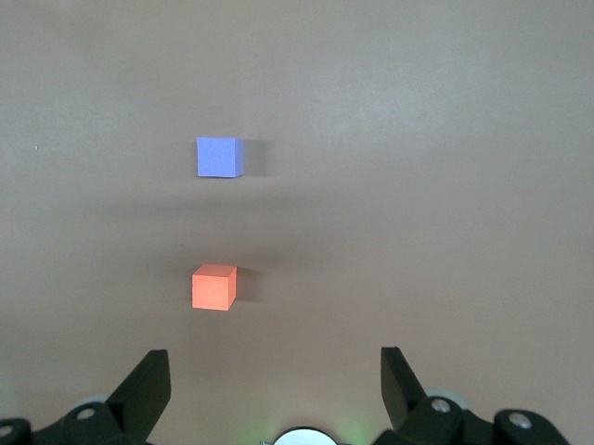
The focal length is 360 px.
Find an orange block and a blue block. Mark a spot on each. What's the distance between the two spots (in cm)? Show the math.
Orange block: pixel (213, 280), depth ≈ 60.6 cm
Blue block: pixel (219, 153), depth ≈ 55.7 cm
Gap in the image plane ≈ 20.6 cm
Depth gap = 60.6 - 55.7 = 4.9 cm
Total distance = √(gap in the image plane² + depth gap²) = √(20.6² + 4.9²) = 21.2 cm
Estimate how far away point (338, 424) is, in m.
0.73
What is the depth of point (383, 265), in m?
0.64
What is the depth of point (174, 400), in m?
0.74
